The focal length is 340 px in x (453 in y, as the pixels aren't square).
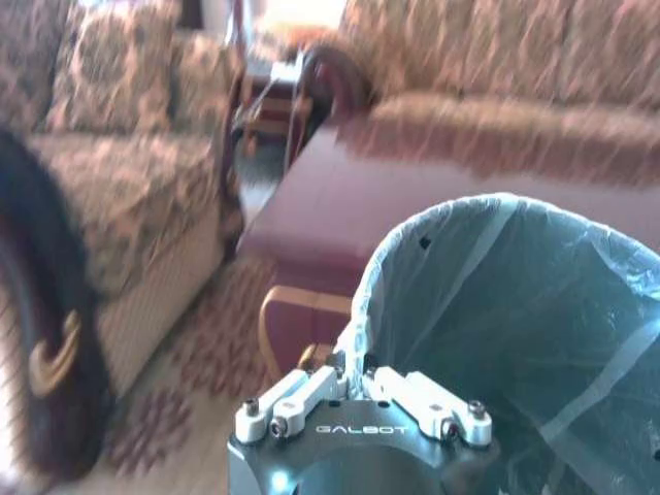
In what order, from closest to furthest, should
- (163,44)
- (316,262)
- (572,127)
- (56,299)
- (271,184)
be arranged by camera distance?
(316,262)
(56,299)
(163,44)
(572,127)
(271,184)

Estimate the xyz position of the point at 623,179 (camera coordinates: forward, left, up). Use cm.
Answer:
(93.4, -82.0, 14.6)

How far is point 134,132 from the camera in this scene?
1118 mm

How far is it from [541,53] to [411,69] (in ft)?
2.455

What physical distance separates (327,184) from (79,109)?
95.3 centimetres

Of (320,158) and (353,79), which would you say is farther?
(353,79)

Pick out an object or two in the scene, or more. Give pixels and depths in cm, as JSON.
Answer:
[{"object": "table", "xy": [413, 196], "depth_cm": 73.9}, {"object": "trash bin", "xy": [515, 309], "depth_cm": 24.1}]

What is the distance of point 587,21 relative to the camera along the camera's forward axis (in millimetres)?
1876

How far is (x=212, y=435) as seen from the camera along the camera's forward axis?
3.003 feet

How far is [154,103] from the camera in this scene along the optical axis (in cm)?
114.0

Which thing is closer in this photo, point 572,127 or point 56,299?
point 56,299

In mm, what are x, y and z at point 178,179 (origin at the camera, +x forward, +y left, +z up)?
(980, 448, 152)

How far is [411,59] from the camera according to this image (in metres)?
2.065

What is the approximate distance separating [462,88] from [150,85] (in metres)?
1.730

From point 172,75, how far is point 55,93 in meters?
0.398

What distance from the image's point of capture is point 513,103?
1.933 m

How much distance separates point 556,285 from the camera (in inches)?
8.91

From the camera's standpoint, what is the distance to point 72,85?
1.143m
